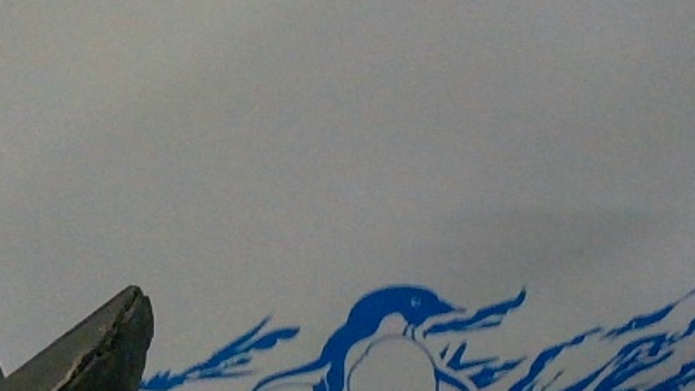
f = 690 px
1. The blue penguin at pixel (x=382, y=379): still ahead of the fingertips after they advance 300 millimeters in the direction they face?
No.
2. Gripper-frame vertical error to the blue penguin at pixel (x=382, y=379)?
Down: 164 millimeters.
